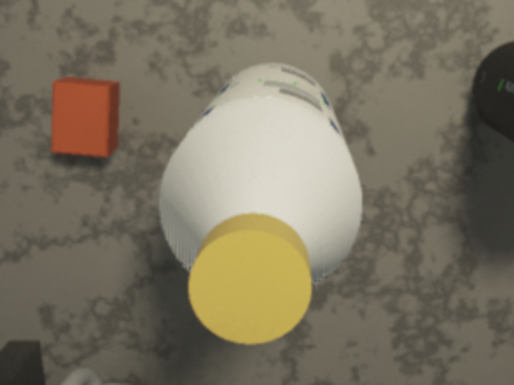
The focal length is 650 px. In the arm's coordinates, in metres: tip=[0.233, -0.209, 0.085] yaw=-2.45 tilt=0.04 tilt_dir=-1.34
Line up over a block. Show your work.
Block: at (84, 116)
Spot straight below the gripper: (305, 290)
Error right in the image ~ -0.109 m
Error up in the image ~ 0.012 m
Image right, in the arm's axes = (cos(yaw), sin(yaw)) = (cos(-2.45), sin(-2.45)) = (-0.770, -0.638)
Image up, in the arm's axes = (-sin(yaw), cos(yaw)) = (0.638, -0.770)
Move = error right * image right + error up * image up = -0.109 * (-0.770, -0.638) + 0.012 * (0.638, -0.770) = (0.092, 0.060) m
New position = tip + move = (0.233, -0.209) + (0.092, 0.060) = (0.325, -0.149) m
Distance to move = sqrt(0.092**2 + 0.060**2) = 0.110 m
Already lined up (within 0.02 m)? 0.110 >= 0.02, so no
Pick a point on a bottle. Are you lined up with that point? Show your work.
Bottle: at (268, 177)
Spot straight below the gripper: (305, 290)
Error right in the image ~ -0.010 m
Error up in the image ~ 0.020 m
Image right, in the arm's axes = (cos(yaw), sin(yaw)) = (cos(-2.45), sin(-2.45)) = (-0.770, -0.638)
Image up, in the arm's axes = (-sin(yaw), cos(yaw)) = (0.638, -0.770)
Move = error right * image right + error up * image up = -0.010 * (-0.770, -0.638) + 0.020 * (0.638, -0.770) = (0.020, -0.009) m
New position = tip + move = (0.233, -0.209) + (0.020, -0.009) = (0.253, -0.218) m
Distance to move = sqrt(0.020**2 + (-0.009)**2) = 0.022 m
Lined up (within 0.02 m)? 0.022 >= 0.02, so no
